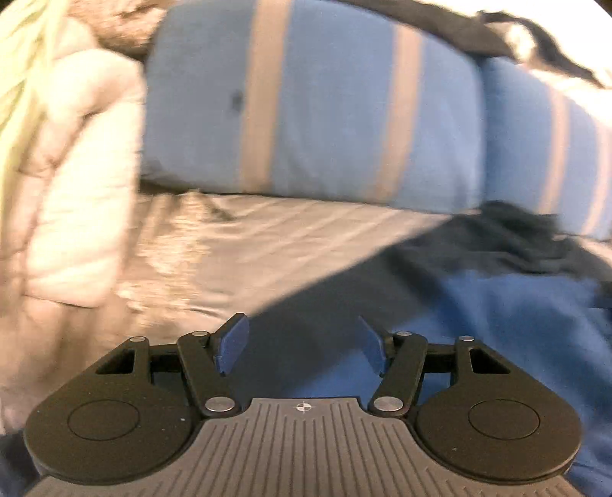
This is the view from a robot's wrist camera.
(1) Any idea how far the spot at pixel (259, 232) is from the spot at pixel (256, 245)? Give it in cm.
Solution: Somewhere around 2cm.
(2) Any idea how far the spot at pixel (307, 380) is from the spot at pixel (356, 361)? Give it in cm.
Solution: Somewhere around 4cm.
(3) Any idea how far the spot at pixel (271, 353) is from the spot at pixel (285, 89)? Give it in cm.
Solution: Somewhere around 31cm.
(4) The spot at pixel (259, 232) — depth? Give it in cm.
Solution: 34cm, roughly.
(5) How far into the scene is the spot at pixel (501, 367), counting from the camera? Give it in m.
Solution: It's 0.07m away.
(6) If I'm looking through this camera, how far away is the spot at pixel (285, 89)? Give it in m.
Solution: 0.32m or so.
